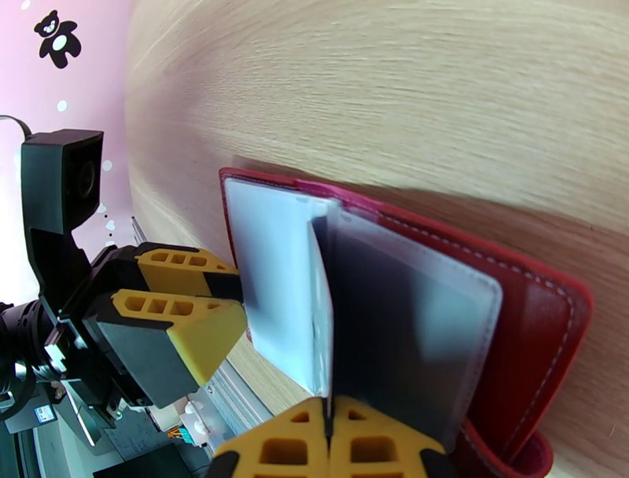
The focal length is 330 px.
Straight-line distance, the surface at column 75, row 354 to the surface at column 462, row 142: 7.0 in.
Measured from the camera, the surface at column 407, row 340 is 3.4 in away.
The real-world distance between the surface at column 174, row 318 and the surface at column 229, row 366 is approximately 6.5 in.
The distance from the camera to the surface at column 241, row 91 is 5.4 in.
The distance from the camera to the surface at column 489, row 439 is 3.1 in.
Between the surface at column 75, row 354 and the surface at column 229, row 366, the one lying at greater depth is the surface at column 229, row 366.
